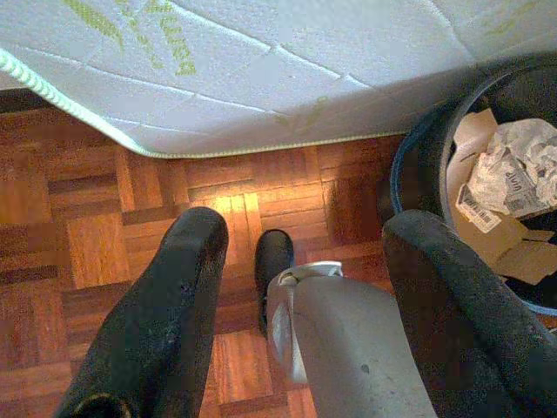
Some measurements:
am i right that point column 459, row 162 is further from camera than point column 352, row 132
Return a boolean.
false
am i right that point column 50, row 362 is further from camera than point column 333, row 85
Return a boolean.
true
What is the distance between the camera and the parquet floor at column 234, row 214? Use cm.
Estimated at 63.8 centimeters.
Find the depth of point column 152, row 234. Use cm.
It's about 63.1 centimeters away.
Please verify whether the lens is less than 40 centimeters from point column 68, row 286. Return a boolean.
false
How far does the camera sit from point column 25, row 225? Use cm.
Point column 25, row 225 sits about 62.1 centimeters away.
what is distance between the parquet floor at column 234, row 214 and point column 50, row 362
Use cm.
I get 41.7 centimeters.
